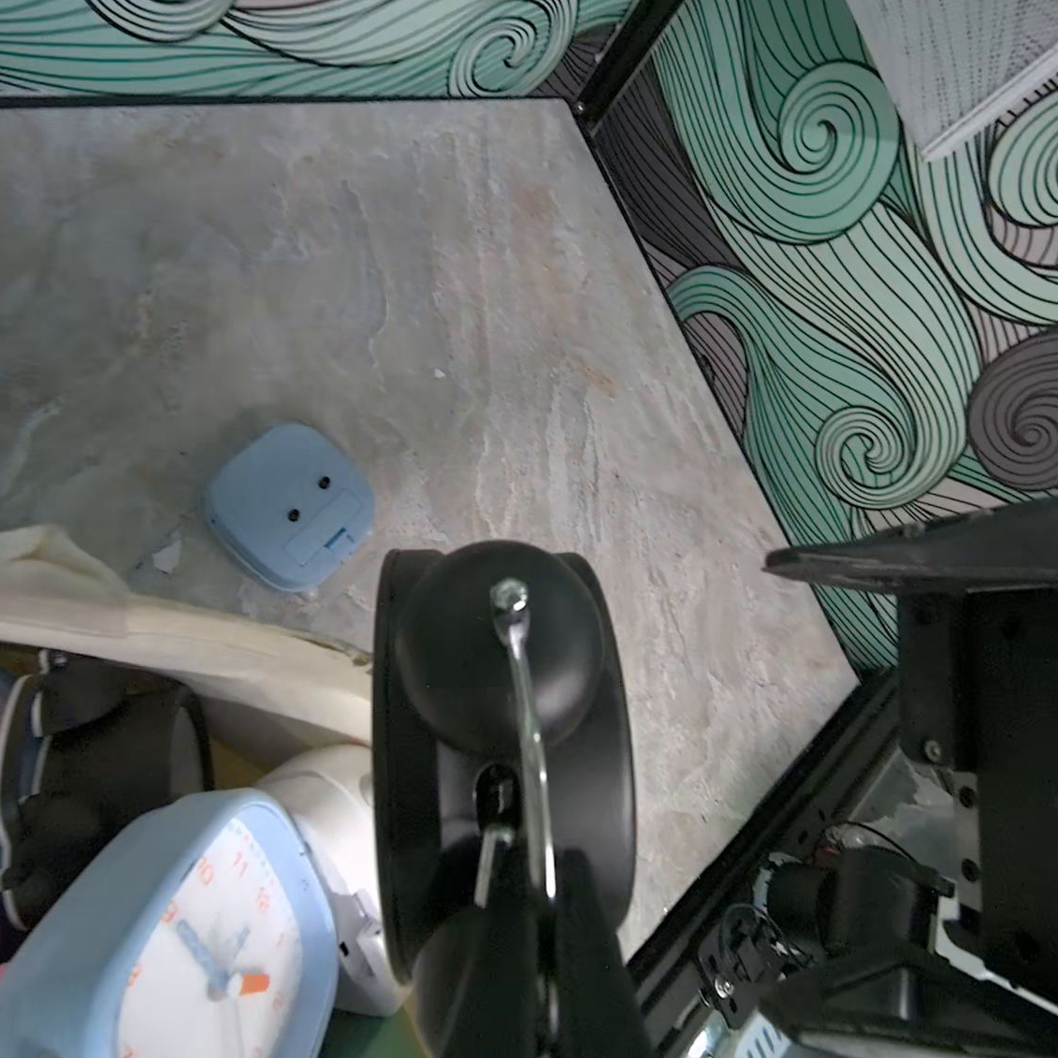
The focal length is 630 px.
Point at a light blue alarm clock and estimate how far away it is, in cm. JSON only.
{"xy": [178, 962], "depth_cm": 17.8}
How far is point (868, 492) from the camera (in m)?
0.70
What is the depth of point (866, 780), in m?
0.65
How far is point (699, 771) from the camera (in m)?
0.56
